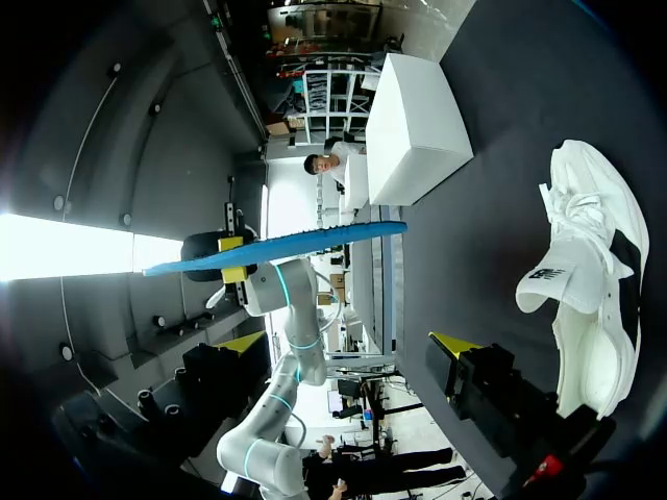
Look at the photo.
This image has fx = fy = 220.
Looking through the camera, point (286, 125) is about 3933 millimetres away.
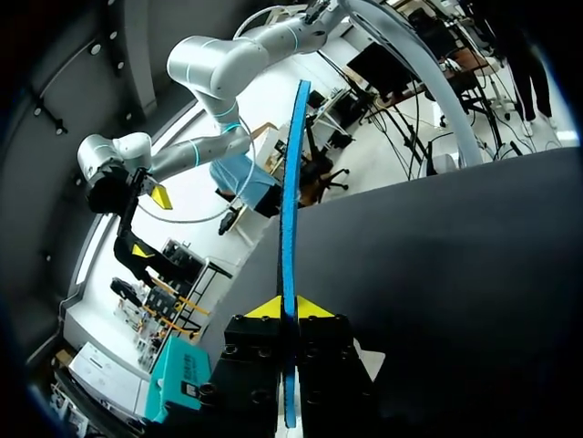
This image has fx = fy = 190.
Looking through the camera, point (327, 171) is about 2453 millimetres away.
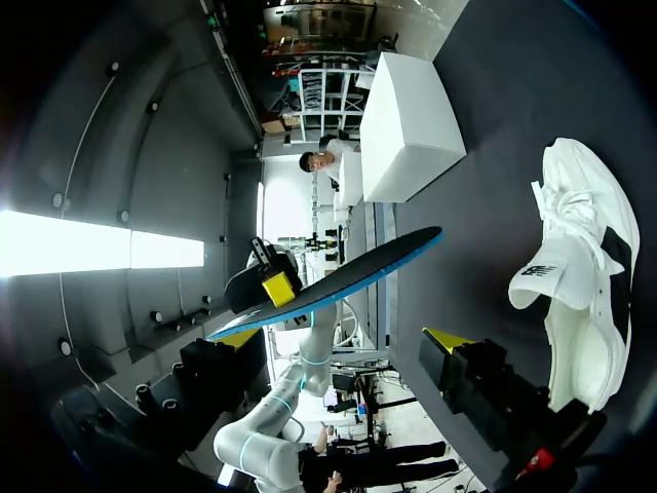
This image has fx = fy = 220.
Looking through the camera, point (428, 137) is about 335 millimetres away.
